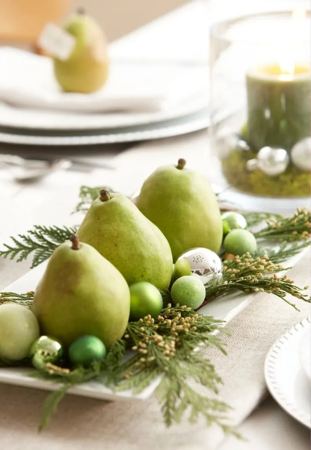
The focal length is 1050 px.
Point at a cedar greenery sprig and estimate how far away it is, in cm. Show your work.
Pixel: (256, 279)
Edges: (206, 287), (307, 286)
Size in pixels = √((307 - 206)² + (287 - 286)²) = 101 px
True size ≈ 8.4 cm
Depth = focal length × true size / size in pixels = 1050 × 8.4 / 101 = 87.3 cm
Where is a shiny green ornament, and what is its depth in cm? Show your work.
Pixel: (144, 300)
Edges: (143, 317), (145, 281)
Size in pixels = √((145 - 143)² + (317 - 281)²) = 36 px
True size ≈ 2.8 cm
Depth = focal length × true size / size in pixels = 1050 × 2.8 / 36 = 81.7 cm
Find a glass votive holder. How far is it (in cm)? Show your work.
Pixel: (263, 104)
Edges: (259, 13), (266, 198)
Size in pixels = √((266 - 259)² + (198 - 13)²) = 185 px
True size ≈ 19.6 cm
Depth = focal length × true size / size in pixels = 1050 × 19.6 / 185 = 111.2 cm
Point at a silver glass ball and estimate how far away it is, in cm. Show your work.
Pixel: (204, 265)
Edges: (187, 250), (222, 281)
Size in pixels = √((222 - 187)² + (281 - 250)²) = 47 px
True size ≈ 3.9 cm
Depth = focal length × true size / size in pixels = 1050 × 3.9 / 47 = 87.1 cm
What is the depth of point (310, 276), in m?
0.951
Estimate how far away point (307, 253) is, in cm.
99.2
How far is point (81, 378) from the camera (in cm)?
73.8
